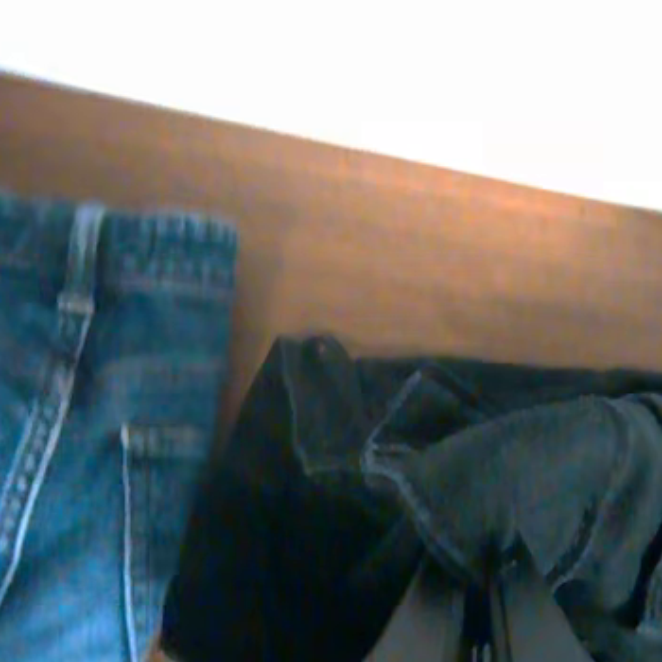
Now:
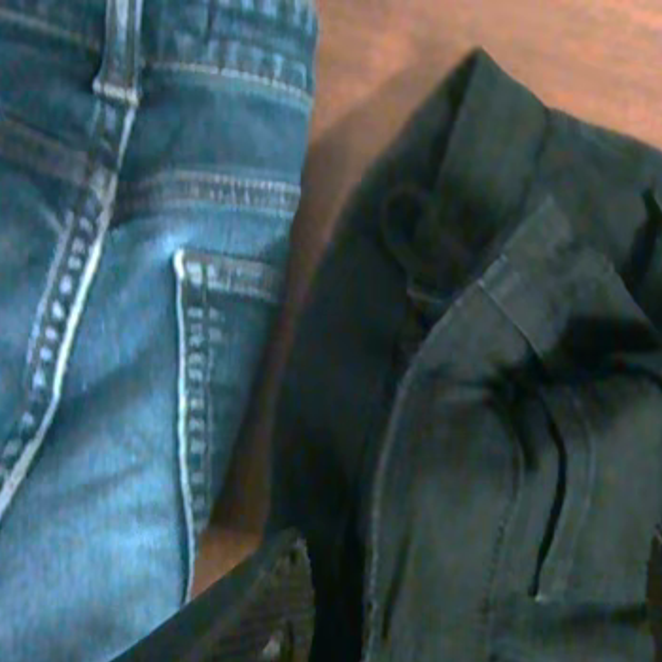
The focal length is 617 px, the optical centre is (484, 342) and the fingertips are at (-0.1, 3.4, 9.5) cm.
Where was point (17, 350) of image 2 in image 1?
out of view
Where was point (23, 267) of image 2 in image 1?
out of view
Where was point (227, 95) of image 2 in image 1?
[165, 300]
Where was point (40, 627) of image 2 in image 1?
out of view
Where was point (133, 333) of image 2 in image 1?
[85, 497]
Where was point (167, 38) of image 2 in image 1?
[116, 262]
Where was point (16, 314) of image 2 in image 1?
out of view
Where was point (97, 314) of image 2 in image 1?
[55, 485]
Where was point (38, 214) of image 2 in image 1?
[10, 408]
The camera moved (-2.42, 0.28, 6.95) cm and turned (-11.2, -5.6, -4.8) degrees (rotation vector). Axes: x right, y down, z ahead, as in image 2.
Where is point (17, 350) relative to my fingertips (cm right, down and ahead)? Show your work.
In image 1: out of view, so can't triangulate
Depth ≈ 20.0 cm
Right of the camera ≈ -15.3 cm
Down from the camera ≈ 0.3 cm
From the fingertips = (right, down, depth) − fingertips = (-15.3, 0.3, 20.0) − (-0.1, 3.4, 9.5) = (-15.2, -3.1, 10.5) cm
Would the fingertips close on that exact spot? no
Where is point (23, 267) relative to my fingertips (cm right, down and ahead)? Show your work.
In image 1: out of view, so can't triangulate
Depth ≈ 19.9 cm
Right of the camera ≈ -15.1 cm
Down from the camera ≈ -2.5 cm
From the fingertips = (right, down, depth) − fingertips = (-15.1, -2.5, 19.9) − (-0.1, 3.4, 9.5) = (-15.0, -5.9, 10.4) cm
Would the fingertips close on that exact spot? no
